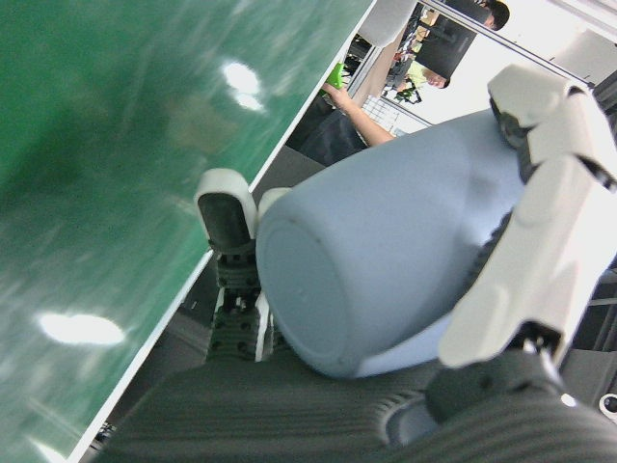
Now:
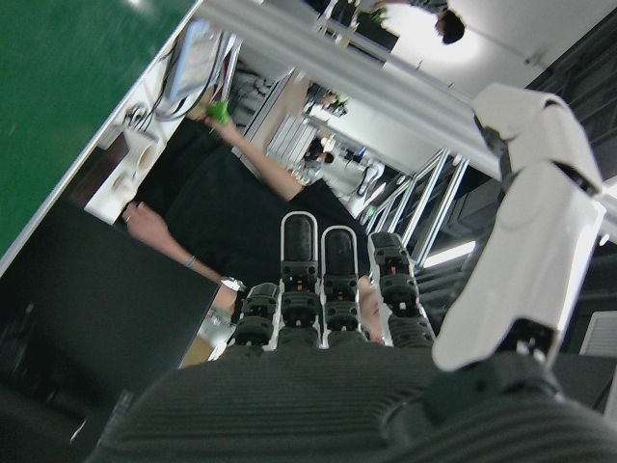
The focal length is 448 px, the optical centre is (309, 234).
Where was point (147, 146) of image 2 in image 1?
hidden
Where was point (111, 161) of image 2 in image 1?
hidden
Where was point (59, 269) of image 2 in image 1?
hidden
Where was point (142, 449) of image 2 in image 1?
on the gripper
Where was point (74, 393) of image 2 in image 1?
hidden
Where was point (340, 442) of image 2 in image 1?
on the gripper
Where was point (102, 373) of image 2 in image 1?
hidden
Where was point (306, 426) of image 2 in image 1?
on the gripper
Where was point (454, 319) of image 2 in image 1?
on the gripper
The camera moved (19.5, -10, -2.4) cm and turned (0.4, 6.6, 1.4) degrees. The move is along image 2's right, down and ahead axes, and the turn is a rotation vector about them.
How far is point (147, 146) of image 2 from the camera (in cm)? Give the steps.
Same point in image 1: hidden, so can't triangulate
Depth ≈ 97.7 cm
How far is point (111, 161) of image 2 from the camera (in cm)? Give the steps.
Same point in image 1: hidden, so can't triangulate
Depth ≈ 81.5 cm
